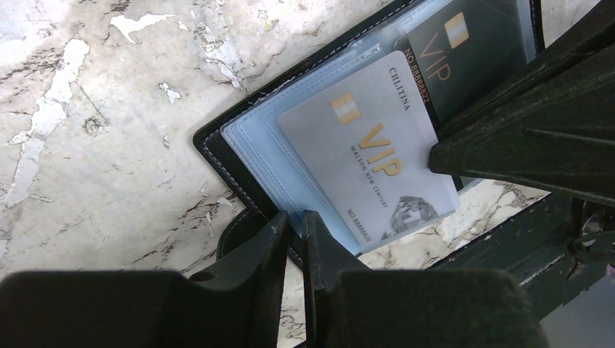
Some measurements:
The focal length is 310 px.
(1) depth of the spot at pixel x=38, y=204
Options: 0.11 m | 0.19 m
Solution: 0.11 m
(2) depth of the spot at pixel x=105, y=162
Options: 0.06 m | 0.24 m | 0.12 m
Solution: 0.12 m
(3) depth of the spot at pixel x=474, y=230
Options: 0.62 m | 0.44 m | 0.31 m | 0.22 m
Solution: 0.22 m
